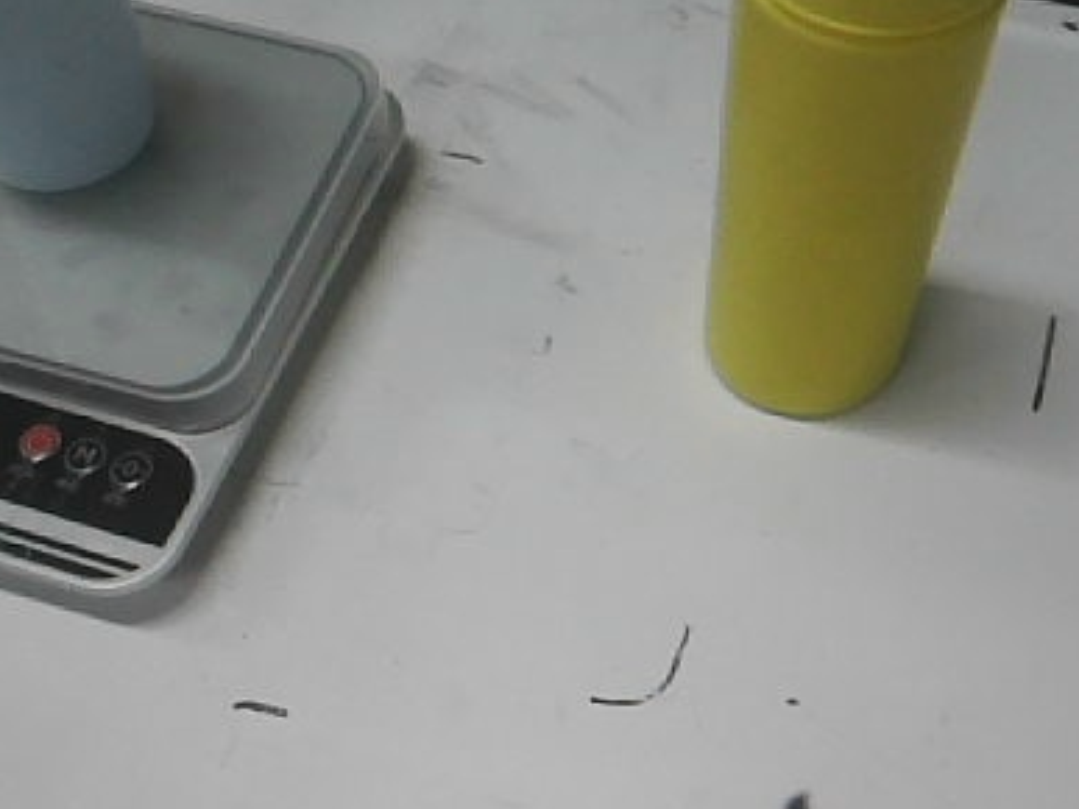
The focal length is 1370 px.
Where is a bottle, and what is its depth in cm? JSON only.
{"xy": [860, 43], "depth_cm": 29.5}
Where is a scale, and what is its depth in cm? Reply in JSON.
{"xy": [18, 386], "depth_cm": 40.4}
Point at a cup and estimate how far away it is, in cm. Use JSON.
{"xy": [18, 43], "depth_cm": 35.9}
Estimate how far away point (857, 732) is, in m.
0.378
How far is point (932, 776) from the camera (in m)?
0.371
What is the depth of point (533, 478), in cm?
41.6
